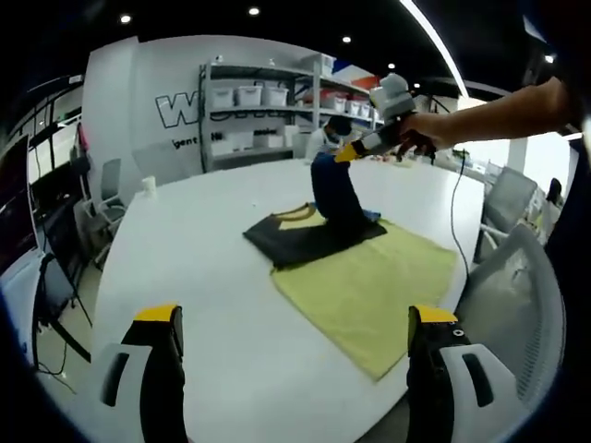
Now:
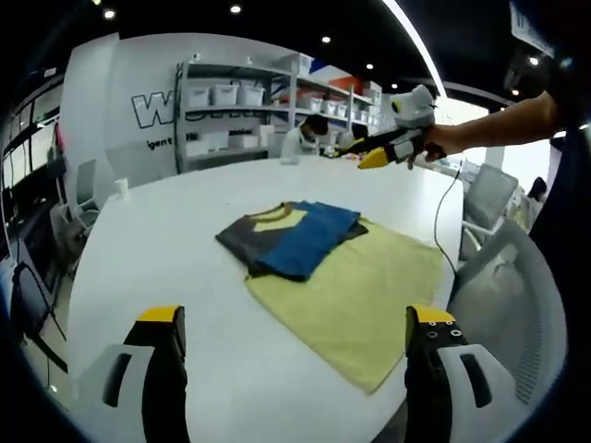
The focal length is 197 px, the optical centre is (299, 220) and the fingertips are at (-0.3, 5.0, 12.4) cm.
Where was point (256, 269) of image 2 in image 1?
[281, 264]
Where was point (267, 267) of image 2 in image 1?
[291, 262]
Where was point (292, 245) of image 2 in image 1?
[314, 242]
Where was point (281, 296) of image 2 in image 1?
[302, 289]
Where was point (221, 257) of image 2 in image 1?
[247, 253]
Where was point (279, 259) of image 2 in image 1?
[302, 255]
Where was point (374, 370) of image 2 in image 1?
[381, 359]
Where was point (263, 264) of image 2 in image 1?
[288, 259]
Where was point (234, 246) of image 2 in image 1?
[260, 243]
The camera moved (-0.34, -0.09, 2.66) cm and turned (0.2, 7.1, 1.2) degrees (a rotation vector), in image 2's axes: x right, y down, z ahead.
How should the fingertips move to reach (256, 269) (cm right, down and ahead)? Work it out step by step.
Same point in image 1: (281, 264)
Lens distortion: small
Without the rotation = (281, 264) rotated by (-0.2, -7.1, -1.2) degrees = (257, 266)
Shift in y = 266 - 269 = -3 px, too small to triangulate
Depth by eye ≈ 30.0 cm
Right of the camera ≈ -6.8 cm
Down from the camera ≈ 7.8 cm
From the fingertips = (right, down, depth) - fingertips = (-6.8, 7.8, 30.0) - (-0.3, 5.0, 12.4) = (-6.5, 2.8, 17.6) cm
Between the fingers? no
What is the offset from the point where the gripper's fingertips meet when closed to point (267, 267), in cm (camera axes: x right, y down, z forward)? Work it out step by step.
Same point in image 1: (291, 262)
Lens distortion: small
Without the rotation = (291, 262) rotated by (-0.2, -7.1, -1.2) degrees = (267, 264)
Shift in y = 264 - 267 = -3 px, too small to triangulate
Depth by eye ≈ 30.9 cm
Right of the camera ≈ -5.2 cm
Down from the camera ≈ 7.5 cm
From the fingertips = (right, down, depth) - fingertips = (-5.2, 7.5, 30.9) - (-0.3, 5.0, 12.4) = (-4.9, 2.5, 18.5) cm
Between the fingers? no
